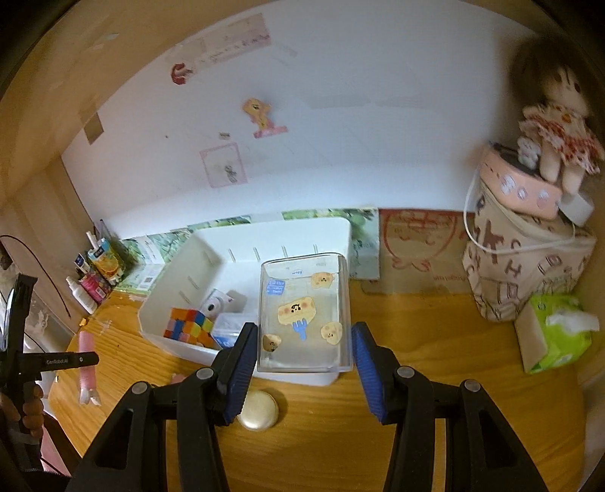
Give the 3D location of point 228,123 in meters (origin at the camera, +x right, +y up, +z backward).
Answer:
(-0.114, 0.210, -0.282)

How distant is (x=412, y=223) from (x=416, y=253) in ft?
0.214

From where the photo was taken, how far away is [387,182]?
307 millimetres

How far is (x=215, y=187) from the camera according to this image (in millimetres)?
364

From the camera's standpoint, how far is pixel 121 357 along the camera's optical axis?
339mm

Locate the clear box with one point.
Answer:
(304,314)

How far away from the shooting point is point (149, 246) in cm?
50.8

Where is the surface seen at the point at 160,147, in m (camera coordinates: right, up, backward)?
(-0.260, 0.213, -0.316)

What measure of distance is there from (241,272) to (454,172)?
0.413m

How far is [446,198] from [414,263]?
126mm

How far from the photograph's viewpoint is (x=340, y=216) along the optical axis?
35.9 centimetres

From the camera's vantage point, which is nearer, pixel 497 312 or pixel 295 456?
pixel 295 456

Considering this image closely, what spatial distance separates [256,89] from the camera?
0.241 m

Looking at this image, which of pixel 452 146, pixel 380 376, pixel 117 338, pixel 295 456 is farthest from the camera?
pixel 117 338

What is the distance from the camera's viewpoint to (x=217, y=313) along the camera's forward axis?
0.343m

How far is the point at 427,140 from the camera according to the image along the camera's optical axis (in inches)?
9.81

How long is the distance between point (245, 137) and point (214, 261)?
275 mm

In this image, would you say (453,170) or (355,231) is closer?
(453,170)
